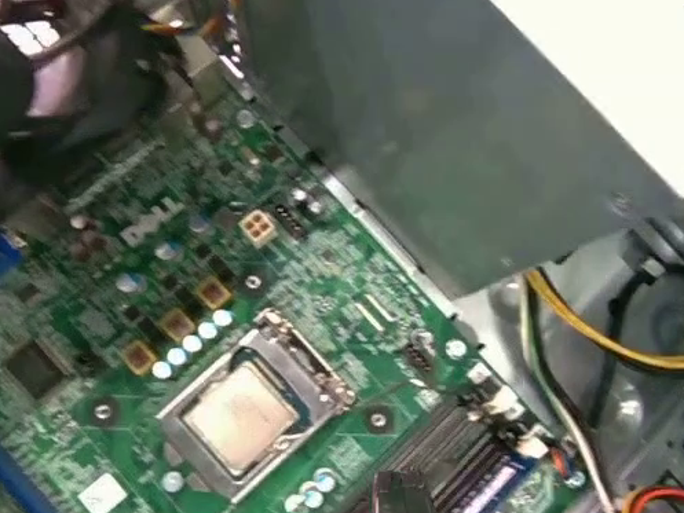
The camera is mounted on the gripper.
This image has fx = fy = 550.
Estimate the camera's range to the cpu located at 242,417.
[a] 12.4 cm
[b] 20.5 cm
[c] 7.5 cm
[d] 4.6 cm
[b]
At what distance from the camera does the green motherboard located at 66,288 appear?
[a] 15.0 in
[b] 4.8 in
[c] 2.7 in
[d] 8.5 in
[d]
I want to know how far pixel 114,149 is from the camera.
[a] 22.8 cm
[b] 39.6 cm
[a]
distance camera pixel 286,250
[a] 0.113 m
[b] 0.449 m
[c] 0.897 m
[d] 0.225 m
[d]
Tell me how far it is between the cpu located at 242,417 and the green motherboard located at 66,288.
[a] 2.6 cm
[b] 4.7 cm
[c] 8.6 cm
[c]
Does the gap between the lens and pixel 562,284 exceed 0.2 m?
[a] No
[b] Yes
[b]
